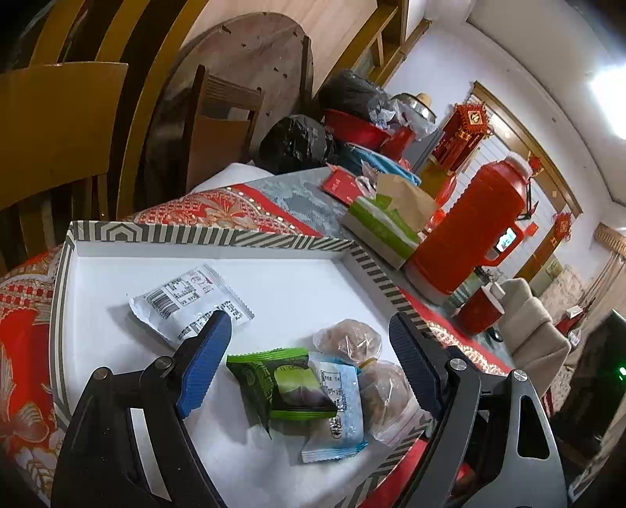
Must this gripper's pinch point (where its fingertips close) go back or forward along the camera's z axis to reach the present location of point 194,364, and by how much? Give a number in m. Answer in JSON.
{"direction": "back", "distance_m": 0.056}

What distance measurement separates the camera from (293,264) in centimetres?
27.4

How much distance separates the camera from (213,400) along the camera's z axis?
0.122 m

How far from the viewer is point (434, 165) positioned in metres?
2.472

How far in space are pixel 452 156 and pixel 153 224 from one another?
9.967 ft

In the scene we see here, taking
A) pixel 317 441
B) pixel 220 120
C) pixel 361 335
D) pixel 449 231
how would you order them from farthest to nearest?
pixel 220 120
pixel 449 231
pixel 361 335
pixel 317 441

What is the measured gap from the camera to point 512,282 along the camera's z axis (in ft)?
2.265

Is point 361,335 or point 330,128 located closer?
point 361,335

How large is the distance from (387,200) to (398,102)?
191.2 centimetres

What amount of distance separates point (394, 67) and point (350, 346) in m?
3.080

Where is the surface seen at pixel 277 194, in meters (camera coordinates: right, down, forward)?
(-0.061, -0.116, 0.440)

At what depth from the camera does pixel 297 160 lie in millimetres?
880

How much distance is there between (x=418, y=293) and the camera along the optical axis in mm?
436

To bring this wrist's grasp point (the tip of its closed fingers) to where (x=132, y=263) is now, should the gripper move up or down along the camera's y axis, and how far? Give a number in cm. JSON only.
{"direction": "up", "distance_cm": 2.8}

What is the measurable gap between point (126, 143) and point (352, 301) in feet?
2.223

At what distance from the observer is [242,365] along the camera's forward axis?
13.5 cm

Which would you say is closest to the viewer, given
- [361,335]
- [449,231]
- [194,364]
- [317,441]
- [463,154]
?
[194,364]

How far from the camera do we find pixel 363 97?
45.25 inches

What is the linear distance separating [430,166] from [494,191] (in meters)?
2.609

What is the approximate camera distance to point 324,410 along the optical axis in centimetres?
12.3

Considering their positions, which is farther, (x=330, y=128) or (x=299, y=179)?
(x=330, y=128)

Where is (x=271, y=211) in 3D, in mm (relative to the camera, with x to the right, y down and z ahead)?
(-59, -66, 358)

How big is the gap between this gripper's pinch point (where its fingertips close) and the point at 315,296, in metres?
0.125

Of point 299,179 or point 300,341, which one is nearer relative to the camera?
point 300,341

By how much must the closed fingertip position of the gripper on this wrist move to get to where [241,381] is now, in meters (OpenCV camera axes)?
(-0.044, 0.047, 0.006)

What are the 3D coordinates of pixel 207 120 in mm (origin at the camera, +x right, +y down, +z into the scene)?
(-306, -405, 594)

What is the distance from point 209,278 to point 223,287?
1.4 centimetres
